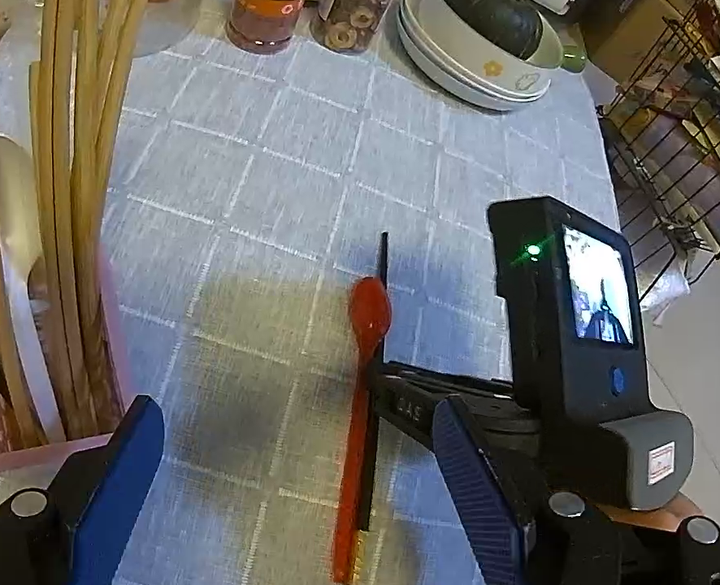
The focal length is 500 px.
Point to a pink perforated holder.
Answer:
[27, 442]

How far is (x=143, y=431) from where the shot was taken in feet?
0.341

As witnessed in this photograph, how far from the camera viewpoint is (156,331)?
10.43 inches

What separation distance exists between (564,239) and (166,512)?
0.226 m

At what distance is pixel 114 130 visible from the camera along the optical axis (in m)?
0.139

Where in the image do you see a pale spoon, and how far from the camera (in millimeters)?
[10, 206], 140 millimeters

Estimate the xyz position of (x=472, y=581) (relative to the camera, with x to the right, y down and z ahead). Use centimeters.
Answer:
(7.5, 18.1, 27.3)

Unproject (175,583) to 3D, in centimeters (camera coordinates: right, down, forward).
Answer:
(-9.1, 15.2, 21.4)

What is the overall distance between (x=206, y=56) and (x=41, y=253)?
0.901ft

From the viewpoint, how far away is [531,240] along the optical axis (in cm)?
17.3

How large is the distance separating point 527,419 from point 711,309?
1184 millimetres

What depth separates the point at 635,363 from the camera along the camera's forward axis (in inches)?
7.16

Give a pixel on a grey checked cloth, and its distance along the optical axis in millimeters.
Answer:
(303, 158), 353 millimeters

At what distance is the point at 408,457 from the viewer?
0.959ft

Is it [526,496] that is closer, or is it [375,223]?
[526,496]

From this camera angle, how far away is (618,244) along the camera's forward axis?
0.688ft

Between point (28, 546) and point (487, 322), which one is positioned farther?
point (487, 322)

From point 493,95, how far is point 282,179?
0.225 m

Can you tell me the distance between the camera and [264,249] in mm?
312

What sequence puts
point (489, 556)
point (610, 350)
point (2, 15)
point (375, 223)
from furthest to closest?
1. point (2, 15)
2. point (375, 223)
3. point (610, 350)
4. point (489, 556)

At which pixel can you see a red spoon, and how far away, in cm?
(368,320), 30.9 cm
